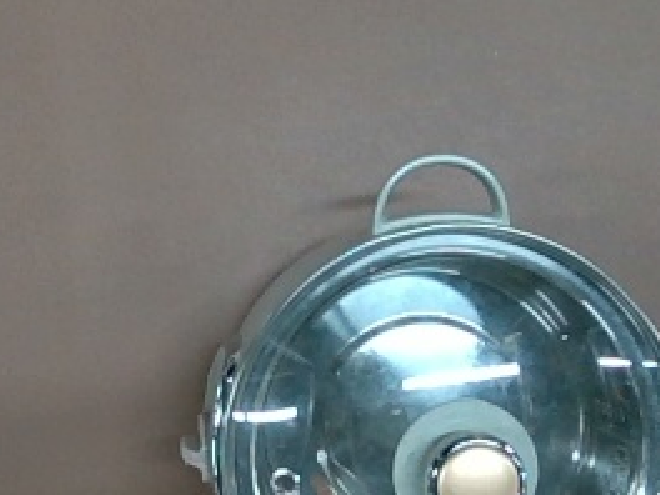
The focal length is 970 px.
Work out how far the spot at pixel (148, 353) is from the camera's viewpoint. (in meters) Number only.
0.617
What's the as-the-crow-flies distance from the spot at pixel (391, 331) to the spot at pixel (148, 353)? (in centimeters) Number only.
15.6
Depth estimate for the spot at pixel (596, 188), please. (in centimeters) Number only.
64.1
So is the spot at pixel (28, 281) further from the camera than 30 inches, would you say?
no
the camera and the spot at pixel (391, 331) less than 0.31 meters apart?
no
